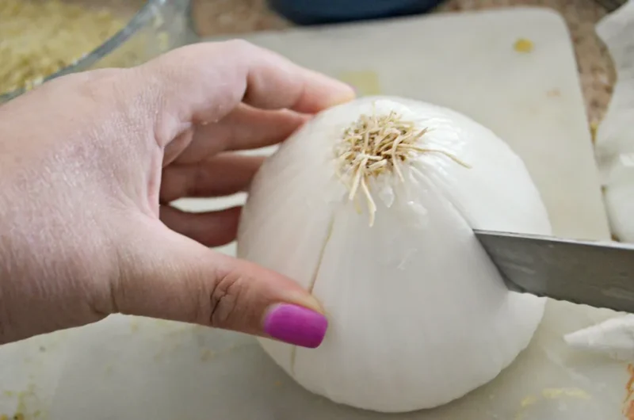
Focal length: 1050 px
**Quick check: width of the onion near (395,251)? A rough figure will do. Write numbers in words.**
Nine centimetres.

